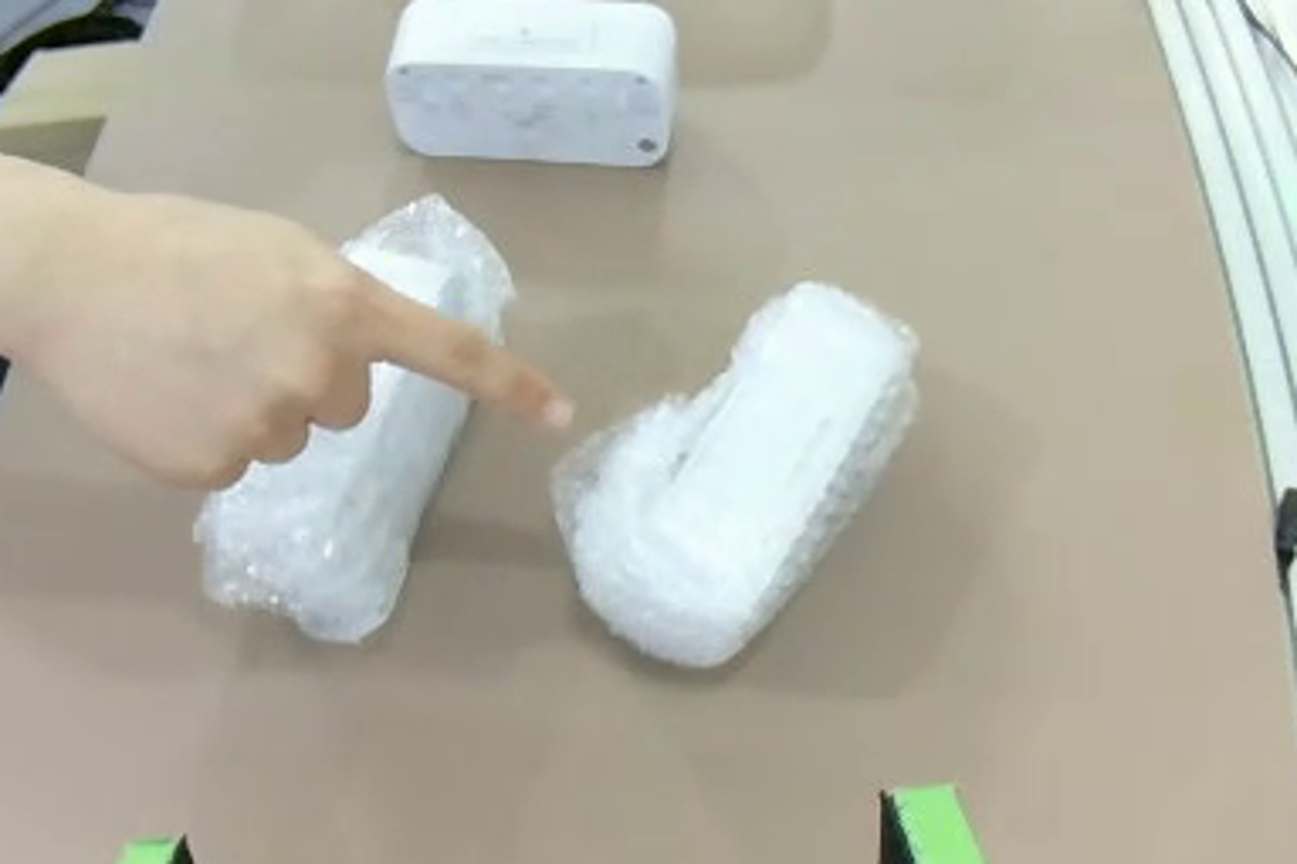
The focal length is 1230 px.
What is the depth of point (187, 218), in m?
0.350
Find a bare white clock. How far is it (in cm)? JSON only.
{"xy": [526, 76], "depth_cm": 54.7}
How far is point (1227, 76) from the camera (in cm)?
76.9
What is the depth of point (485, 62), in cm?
54.4
